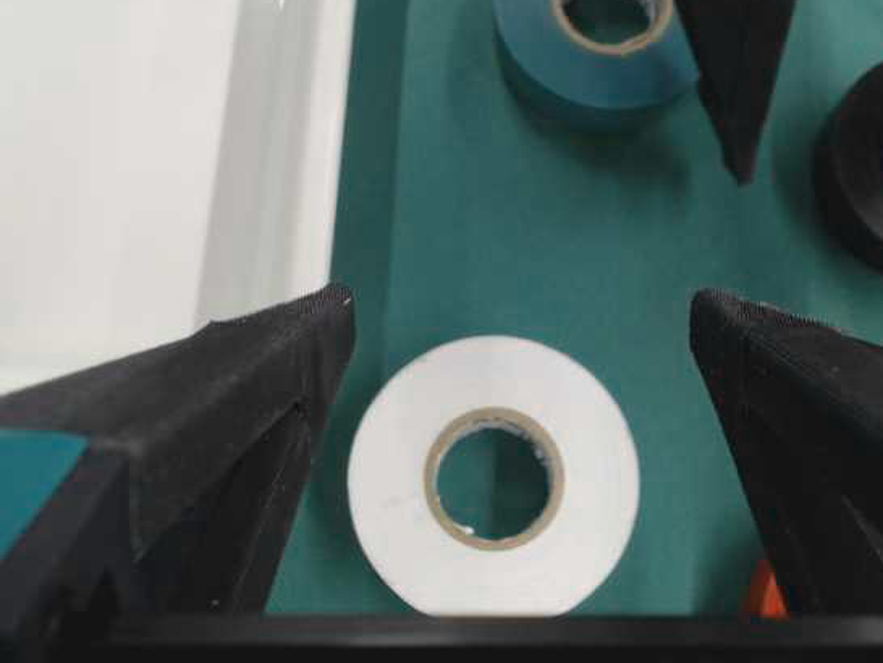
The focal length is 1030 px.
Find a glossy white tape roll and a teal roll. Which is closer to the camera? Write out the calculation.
Glossy white tape roll: pixel (511, 384), depth ≈ 27.4 cm
Teal roll: pixel (599, 88), depth ≈ 30.5 cm
Depths: 27.4 < 30.5
Closer to the camera: glossy white tape roll
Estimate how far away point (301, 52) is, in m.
0.29
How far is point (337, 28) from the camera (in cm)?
27.8
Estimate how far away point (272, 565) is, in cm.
13.2
